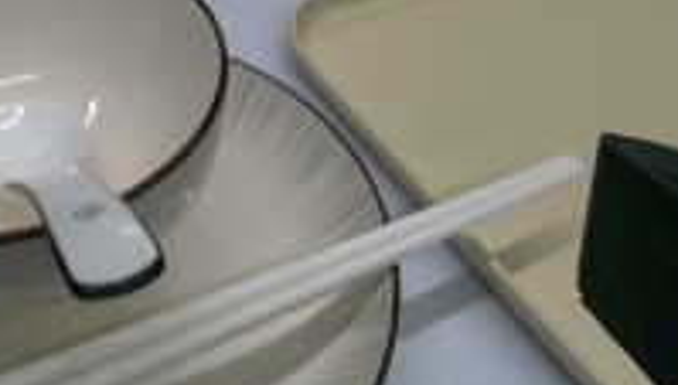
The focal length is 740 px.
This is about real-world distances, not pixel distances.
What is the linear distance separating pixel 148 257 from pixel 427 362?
11.8 cm

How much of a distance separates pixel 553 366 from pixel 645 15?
191mm

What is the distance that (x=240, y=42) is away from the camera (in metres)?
0.300

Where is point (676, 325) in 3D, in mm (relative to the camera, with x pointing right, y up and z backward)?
(36, -14, -89)

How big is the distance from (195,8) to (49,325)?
9.8 cm

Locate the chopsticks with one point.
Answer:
[247, 287]

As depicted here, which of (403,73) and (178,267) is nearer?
(178,267)

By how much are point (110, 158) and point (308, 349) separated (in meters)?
0.080

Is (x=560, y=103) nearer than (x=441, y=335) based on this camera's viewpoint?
No

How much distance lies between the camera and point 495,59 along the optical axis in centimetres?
31.4

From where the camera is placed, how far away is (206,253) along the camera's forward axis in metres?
0.224

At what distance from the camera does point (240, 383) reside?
200 millimetres

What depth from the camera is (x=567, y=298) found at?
0.797 feet

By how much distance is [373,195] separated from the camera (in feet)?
0.719

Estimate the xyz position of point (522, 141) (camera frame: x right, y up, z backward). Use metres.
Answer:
(0.065, 0.019, -0.285)

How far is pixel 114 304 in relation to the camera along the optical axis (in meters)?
0.207

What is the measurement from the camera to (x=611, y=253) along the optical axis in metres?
0.098

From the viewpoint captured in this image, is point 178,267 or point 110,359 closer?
point 110,359
